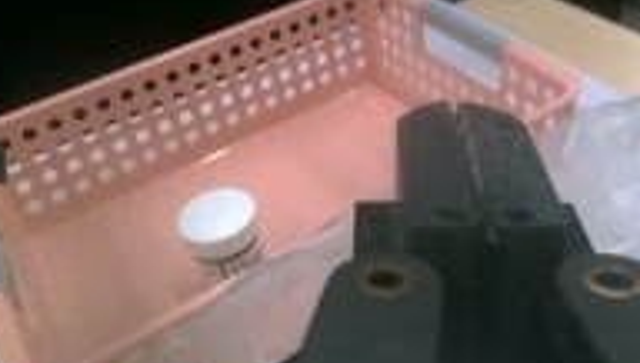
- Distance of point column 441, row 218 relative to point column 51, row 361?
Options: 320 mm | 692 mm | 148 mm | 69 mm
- 320 mm
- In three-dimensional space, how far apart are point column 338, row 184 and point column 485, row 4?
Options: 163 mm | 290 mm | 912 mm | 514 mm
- 290 mm
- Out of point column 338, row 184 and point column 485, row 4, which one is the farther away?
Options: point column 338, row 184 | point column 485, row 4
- point column 485, row 4
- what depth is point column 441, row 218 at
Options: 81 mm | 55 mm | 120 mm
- 81 mm
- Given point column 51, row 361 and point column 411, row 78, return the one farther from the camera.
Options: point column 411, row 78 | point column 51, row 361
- point column 411, row 78
